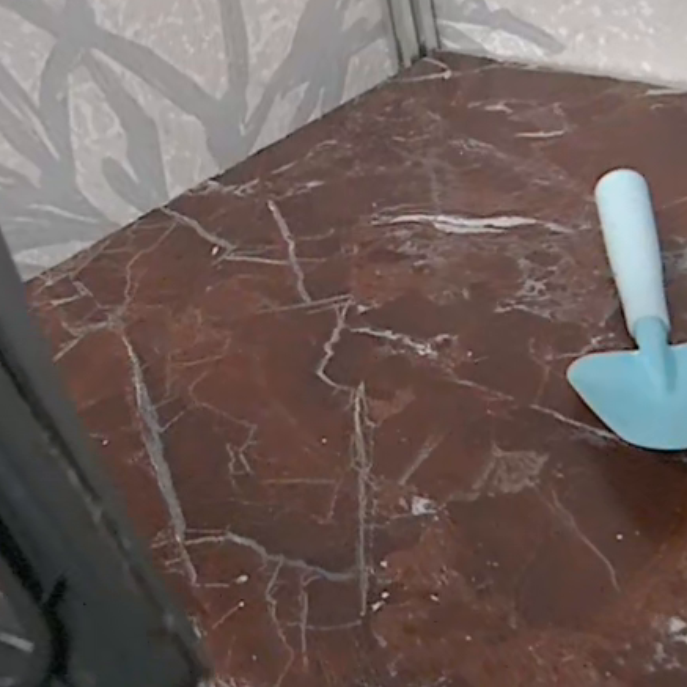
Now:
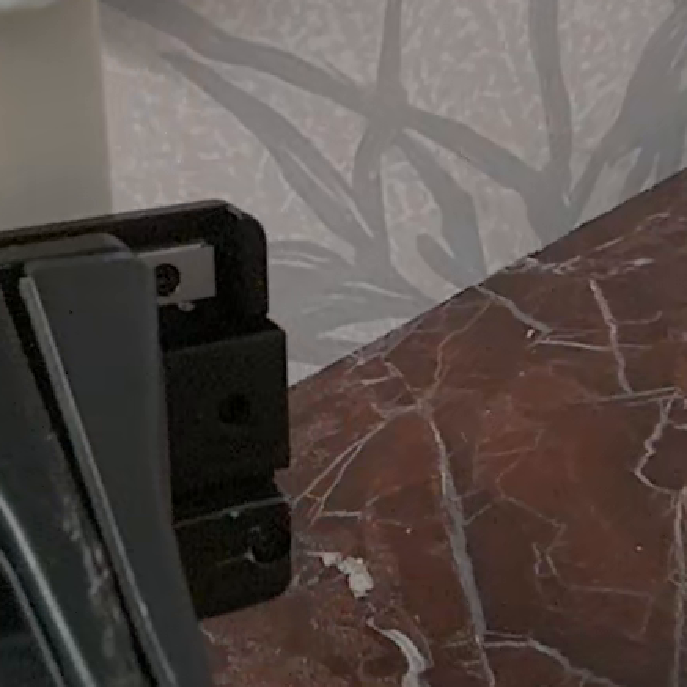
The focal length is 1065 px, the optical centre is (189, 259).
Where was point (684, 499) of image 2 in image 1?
[361, 394]
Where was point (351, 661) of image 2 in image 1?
hidden
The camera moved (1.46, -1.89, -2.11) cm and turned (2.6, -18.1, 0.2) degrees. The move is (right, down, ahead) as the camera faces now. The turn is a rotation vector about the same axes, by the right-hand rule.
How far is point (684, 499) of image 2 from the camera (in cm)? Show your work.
Same point in image 1: (361, 394)
Lens distortion: small, but non-square pixels can throw off triangulation
Depth ≈ 48.4 cm
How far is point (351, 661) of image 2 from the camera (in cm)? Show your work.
Same point in image 1: hidden, so can't triangulate
Depth ≈ 48.7 cm
